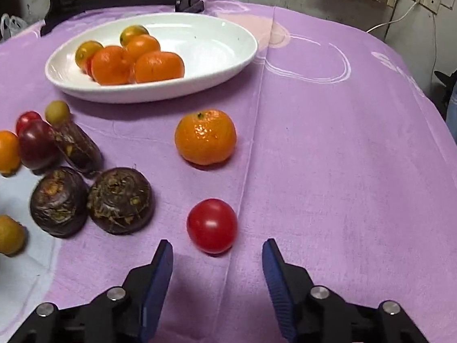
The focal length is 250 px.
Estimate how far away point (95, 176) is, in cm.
16.4
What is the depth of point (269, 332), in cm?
10.9
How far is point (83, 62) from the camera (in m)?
0.227
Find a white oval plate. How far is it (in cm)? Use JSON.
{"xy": [222, 52], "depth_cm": 28.4}
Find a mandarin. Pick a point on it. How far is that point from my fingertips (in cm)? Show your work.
Where the fingertips would meet: pixel (220, 251), depth: about 12.9 cm
Mandarin: pixel (206, 137), depth: about 16.0 cm
Forward = object depth - fingertip depth = 16.0 - 12.9 = 3.1 cm
Right of the fingertips: about -0.9 cm
Down from the fingertips: about -6.6 cm
Distance = sqrt(forward^2 + right^2 + down^2) = sqrt(3.1^2 + (-0.9)^2 + (-6.6)^2) = 7.3 cm
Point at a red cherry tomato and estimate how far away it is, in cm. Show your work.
Position in the image: (212, 225)
Opposite edges: (200, 250), (224, 201)
Size in the image = sqrt((224 - 200)^2 + (250 - 201)^2) = 55 px
Real size: about 2.9 cm
Depth = focal length * real size / size in the image = 250 * 2.9 / 55 = 13.2 cm
